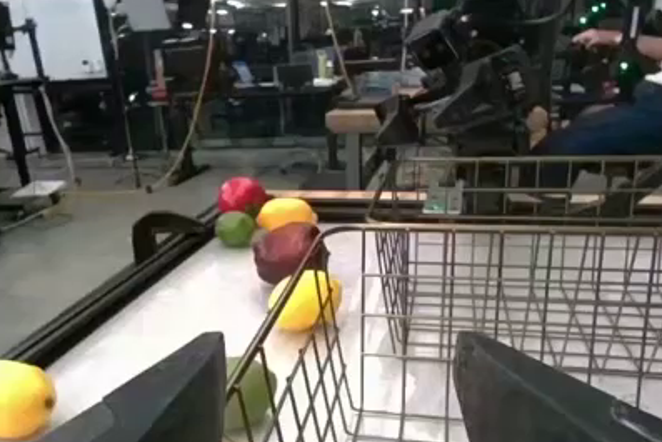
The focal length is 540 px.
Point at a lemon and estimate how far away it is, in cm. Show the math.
Position in the image: (5, 391)
Endpoints: (7, 361), (7, 437)
Size in pixels = 437 - 361 = 76 px
Real size ~ 5.0 cm
Depth = focal length * real size / size in pixels = 540 * 5.0 / 76 = 35.5 cm
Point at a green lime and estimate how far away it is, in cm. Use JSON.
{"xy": [235, 226], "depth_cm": 69.8}
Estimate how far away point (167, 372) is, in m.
0.085
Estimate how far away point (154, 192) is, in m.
4.619
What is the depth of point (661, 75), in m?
2.123
